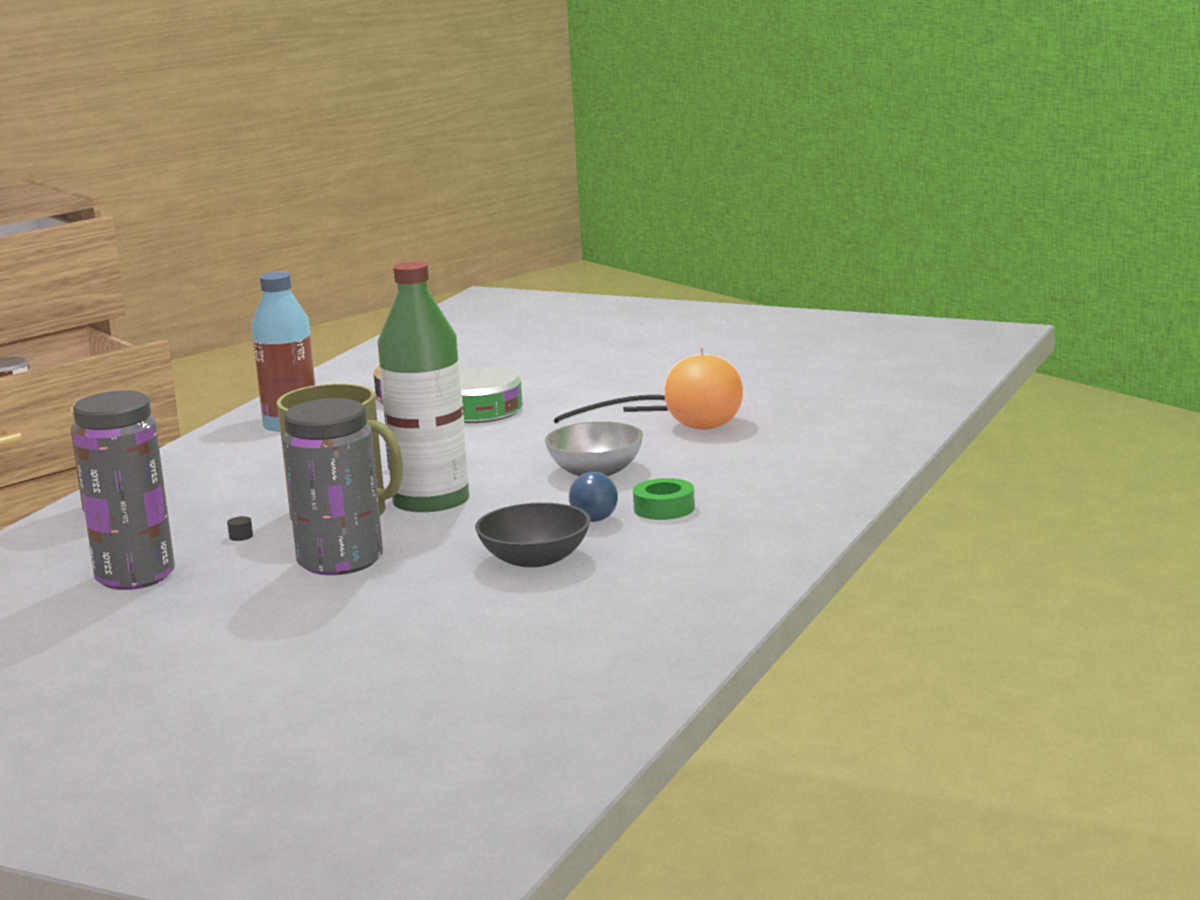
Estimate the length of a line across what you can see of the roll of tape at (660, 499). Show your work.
Actual span ~ 5.2 cm
Edge pixels: (633, 499), (694, 499)
Span in the image = 694 - 633 = 61 px
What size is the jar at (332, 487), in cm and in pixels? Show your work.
Actual span ~ 14.4 cm
Edge pixels: (323, 399), (341, 574)
Span in the image = sqrt((341 - 323)**2 + (574 - 399)**2) = 176 px
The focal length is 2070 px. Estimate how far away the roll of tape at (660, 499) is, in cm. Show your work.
Depth = focal length * actual span / span in the image = 2070 * 5.2 / 61 = 176.5 cm
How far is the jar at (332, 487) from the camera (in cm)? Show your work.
Depth = focal length * actual span / span in the image = 2070 * 14.4 / 176 = 169.4 cm
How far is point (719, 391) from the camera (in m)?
1.961
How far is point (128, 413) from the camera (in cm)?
164.7
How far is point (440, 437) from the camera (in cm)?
180.7
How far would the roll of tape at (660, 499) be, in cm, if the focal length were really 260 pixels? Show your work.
Depth = focal length * actual span / span in the image = 260 * 5.2 / 61 = 22.2 cm
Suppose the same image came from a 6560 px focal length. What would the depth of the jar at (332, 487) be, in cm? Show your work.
Depth = focal length * actual span / span in the image = 6560 * 14.4 / 176 = 536.7 cm
